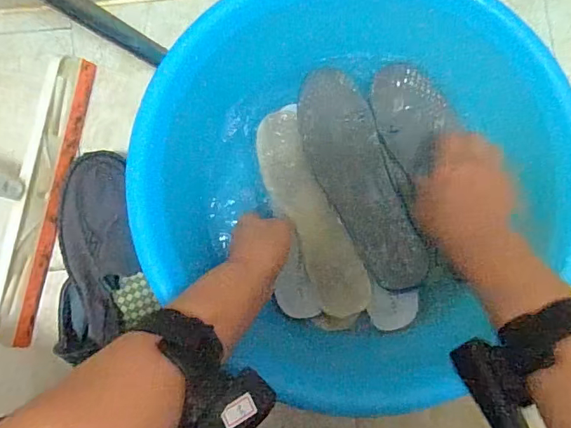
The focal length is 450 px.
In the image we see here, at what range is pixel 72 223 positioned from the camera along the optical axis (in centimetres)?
50.5

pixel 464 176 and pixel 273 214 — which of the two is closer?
pixel 464 176

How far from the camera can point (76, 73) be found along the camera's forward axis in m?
0.552

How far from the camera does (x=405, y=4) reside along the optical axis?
0.471 metres

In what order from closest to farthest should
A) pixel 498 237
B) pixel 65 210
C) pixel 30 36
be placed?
pixel 498 237 < pixel 65 210 < pixel 30 36

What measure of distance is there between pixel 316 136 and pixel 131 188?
21.5 cm

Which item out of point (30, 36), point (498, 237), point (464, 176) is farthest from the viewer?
point (30, 36)

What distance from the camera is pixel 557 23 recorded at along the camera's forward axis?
22.39 inches

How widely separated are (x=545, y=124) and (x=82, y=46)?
54.7 centimetres

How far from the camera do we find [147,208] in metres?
0.421

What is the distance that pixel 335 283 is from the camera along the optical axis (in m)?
0.511

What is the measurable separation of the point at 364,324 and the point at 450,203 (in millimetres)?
189

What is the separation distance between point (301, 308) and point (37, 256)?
12.23 inches

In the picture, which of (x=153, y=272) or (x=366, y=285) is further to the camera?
(x=366, y=285)

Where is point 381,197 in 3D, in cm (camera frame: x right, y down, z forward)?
(11.1, -1.9, 51.5)

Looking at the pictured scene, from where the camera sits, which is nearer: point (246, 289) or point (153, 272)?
point (246, 289)

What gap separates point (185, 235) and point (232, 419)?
19.7 cm

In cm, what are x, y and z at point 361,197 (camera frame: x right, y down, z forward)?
(8.8, -1.9, 51.9)

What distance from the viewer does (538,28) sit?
1.864ft

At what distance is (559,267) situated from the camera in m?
0.405

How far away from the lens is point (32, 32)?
582 millimetres

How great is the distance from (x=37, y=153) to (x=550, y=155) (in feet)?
1.781

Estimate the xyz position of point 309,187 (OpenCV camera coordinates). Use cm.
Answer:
(2.8, -3.1, 52.1)
